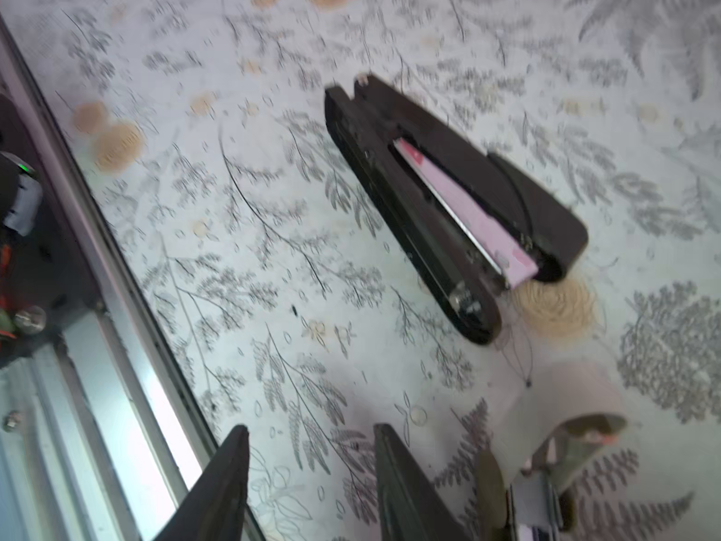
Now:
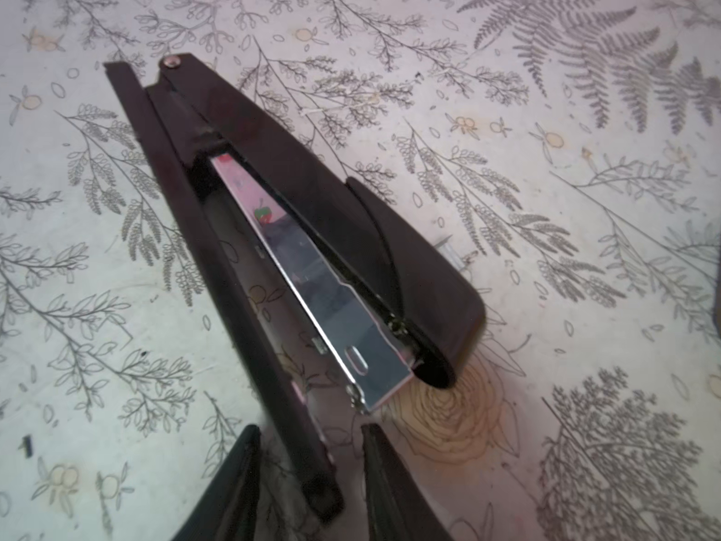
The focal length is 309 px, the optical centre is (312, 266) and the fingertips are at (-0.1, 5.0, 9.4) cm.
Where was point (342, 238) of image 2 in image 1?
[487, 189]
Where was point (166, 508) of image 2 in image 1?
[376, 346]
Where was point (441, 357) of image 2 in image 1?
[558, 260]
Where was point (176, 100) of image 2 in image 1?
[367, 106]
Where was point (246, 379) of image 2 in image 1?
[417, 279]
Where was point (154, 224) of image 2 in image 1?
[344, 187]
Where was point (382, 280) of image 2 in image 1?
[517, 214]
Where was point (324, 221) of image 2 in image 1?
[474, 179]
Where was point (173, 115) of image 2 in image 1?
[368, 116]
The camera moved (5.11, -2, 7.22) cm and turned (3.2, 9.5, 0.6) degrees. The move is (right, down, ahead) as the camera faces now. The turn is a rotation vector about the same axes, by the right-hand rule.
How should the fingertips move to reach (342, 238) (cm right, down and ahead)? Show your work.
Same point in image 1: (487, 189)
Lens distortion: small
With the camera's turn undone = (487, 189) rotated by (-3.2, -9.5, -0.6) degrees = (422, 211)
Disparity in x = 422 − 342 = 80 px
Pixels from centre = 422 − 312 = 110 px
Depth = (focal length × move right − pixels from centre × move ahead) ÷ disparity = (309 × 5.11 − 110 × 7.22) ÷ 80 = (1578.99 − 794.2) ÷ 80 = 784.79 ÷ 80 = 9.8 cm
Right of the camera = (x − centre x) × depth ÷ focal length = (342 − 312) × 9.8 ÷ 309 = 1.0 cm
Down from the camera = (y − centre y) × depth ÷ focal length = (238 − 266) × 9.8 ÷ 309 = -0.9 cm
Offset = (right, down, depth) − fingertips = (1.0, -0.9, 9.8) − (-0.1, 5.0, 9.4) = (1.1, -5.9, 0.4) cm
Between the fingers? no
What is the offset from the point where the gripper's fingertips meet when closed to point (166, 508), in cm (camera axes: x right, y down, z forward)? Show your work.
Same point in image 1: (376, 346)
Lens distortion: small
With the camera's turn undone = (376, 346) rotated by (-3.2, -9.5, -0.6) degrees = (325, 362)
Disparity in x = 325 − 166 = 159 px
Pixels from centre = 325 − 312 = 13 px
Depth = (focal length × move right − pixels from centre × move ahead) ÷ disparity = (309 × 5.11 − 13 × 7.22) ÷ 159 = (1578.99 − 93.86) ÷ 159 = 1485.13 ÷ 159 = 9.3 cm
Right of the camera ≈ -4.4 cm
Down from the camera ≈ 6.8 cm
Offset = (right, down, depth) − fingertips = (-4.4, 6.8, 9.3) − (-0.1, 5.0, 9.4) = (-4.3, 1.8, -0.1) cm
Between the fingers? maybe
